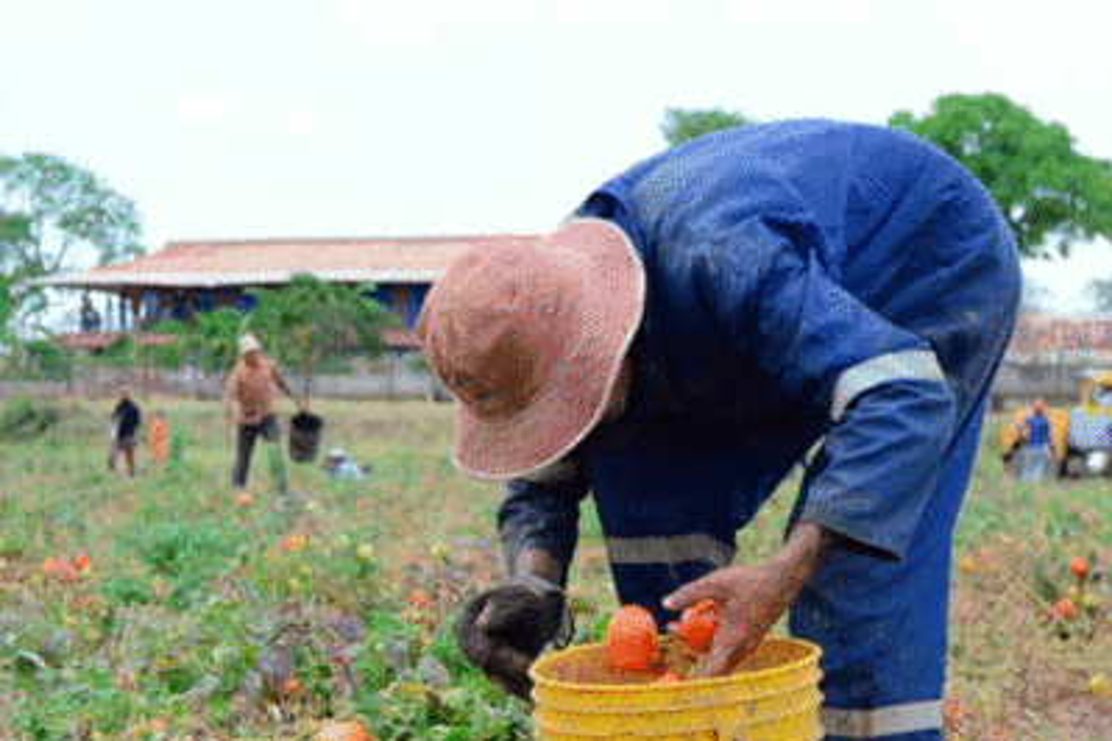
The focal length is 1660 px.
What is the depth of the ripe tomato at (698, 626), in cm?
279.9
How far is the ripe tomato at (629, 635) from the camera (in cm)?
290.0
